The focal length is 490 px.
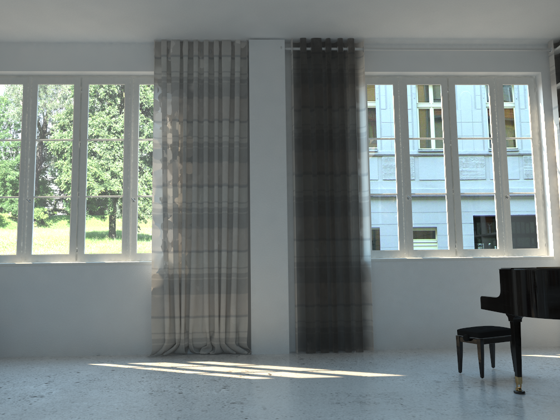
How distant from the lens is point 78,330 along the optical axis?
16.0 feet

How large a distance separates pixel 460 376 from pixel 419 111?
2862 mm

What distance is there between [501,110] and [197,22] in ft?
11.1

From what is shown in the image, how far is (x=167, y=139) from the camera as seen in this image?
5050 millimetres

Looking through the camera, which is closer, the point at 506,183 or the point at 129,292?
the point at 129,292

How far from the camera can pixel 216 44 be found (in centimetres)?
520

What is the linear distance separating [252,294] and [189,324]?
0.68 m

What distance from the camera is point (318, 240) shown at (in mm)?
4948

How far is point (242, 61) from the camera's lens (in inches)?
207

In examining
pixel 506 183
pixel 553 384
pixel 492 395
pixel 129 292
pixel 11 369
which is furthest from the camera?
pixel 506 183

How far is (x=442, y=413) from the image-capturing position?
2822 millimetres

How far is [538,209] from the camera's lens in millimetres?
5310

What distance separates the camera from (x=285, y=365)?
14.0ft

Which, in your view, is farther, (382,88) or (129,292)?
(382,88)

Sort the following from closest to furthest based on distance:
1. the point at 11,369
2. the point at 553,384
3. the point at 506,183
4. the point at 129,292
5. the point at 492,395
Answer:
the point at 492,395, the point at 553,384, the point at 11,369, the point at 129,292, the point at 506,183

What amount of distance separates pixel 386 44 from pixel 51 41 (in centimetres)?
355

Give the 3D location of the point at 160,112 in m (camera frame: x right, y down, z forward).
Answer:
(-1.24, -1.01, 5.14)

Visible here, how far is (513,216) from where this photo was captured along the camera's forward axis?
5.30 m

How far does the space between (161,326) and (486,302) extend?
2.98m

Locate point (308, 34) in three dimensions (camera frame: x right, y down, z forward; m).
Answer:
(0.30, -1.81, 5.12)

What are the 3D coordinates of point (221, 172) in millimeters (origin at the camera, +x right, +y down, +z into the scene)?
(-600, -388, 5071)

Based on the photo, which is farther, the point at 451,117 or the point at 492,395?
the point at 451,117

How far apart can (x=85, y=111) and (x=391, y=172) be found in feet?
10.9
